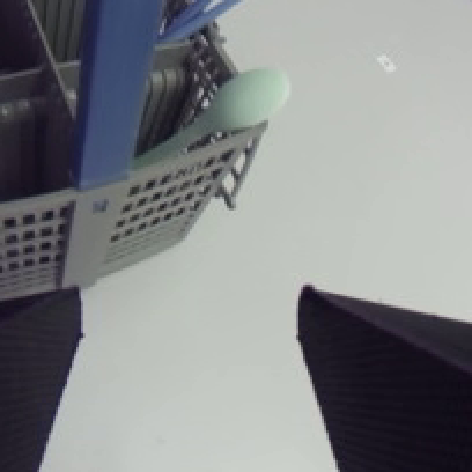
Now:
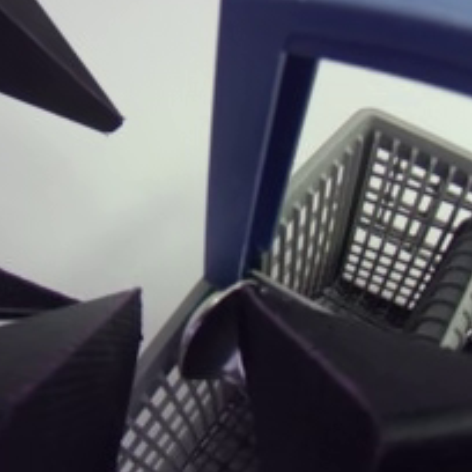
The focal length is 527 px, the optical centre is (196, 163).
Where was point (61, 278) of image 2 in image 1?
out of view
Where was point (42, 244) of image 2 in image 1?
out of view
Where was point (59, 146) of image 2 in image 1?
out of view
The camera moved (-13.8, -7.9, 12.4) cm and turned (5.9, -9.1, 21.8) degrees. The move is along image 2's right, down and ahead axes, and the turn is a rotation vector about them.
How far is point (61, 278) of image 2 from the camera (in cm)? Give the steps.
In image 1: out of view, so can't triangulate
Depth: about 27.4 cm
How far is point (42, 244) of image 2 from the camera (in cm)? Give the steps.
In image 1: out of view, so can't triangulate
Depth: about 28.9 cm
